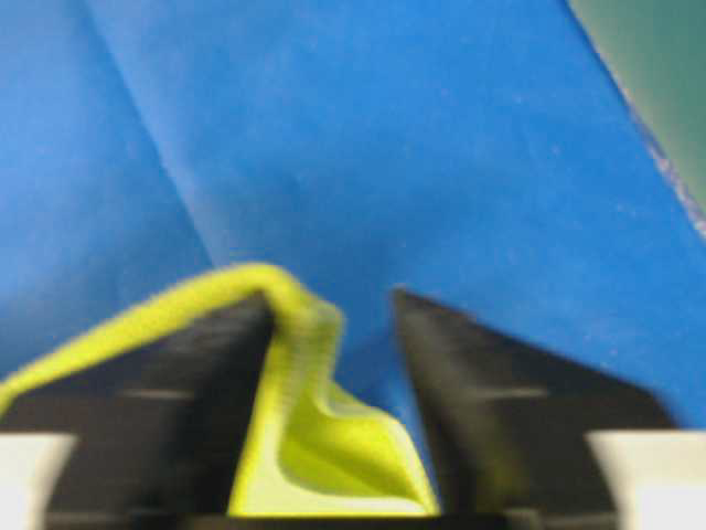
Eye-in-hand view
Q: What's the camera depth reading for the surface at (394, 146) (mm)? A rough figure will do. Format: JSON
A: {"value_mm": 271}
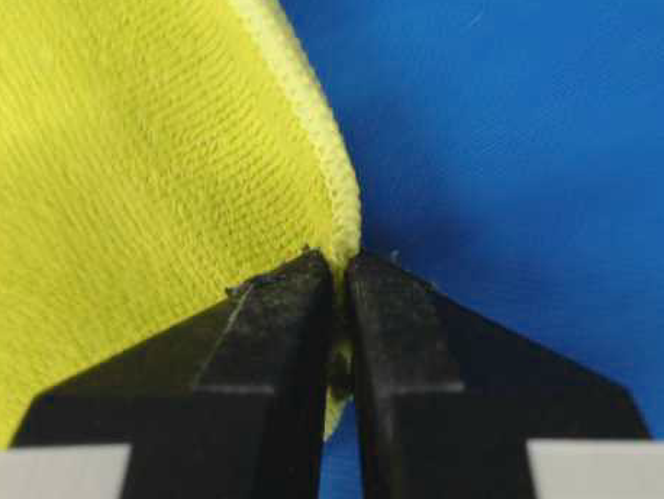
Q: What's the camera depth reading for the surface at (360, 110) (mm)? A rough figure will do. Format: JSON
A: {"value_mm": 193}
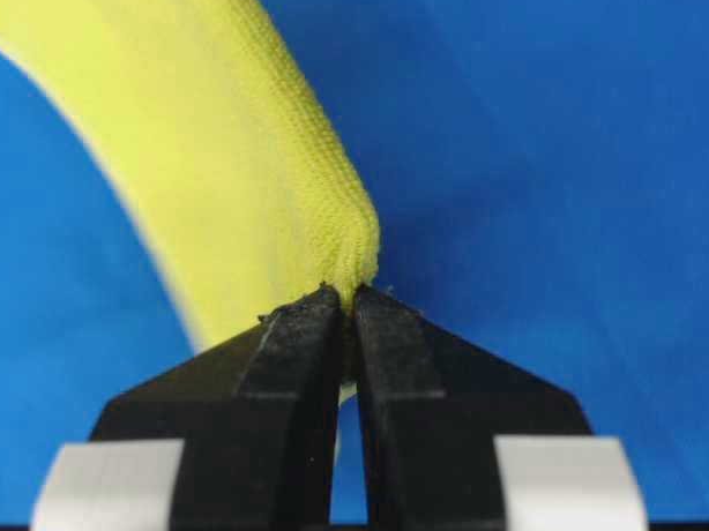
Q: What's the camera depth reading for the surface at (259, 364) (mm)? A rough figure will do. Format: JSON
A: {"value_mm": 101}
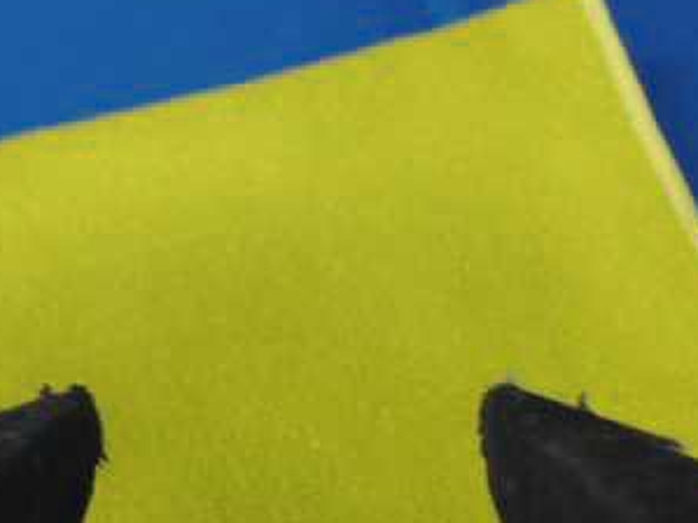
Q: What's the camera depth reading for the surface at (274, 192) (mm)? A rough figure will do. Format: JSON
A: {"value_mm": 376}
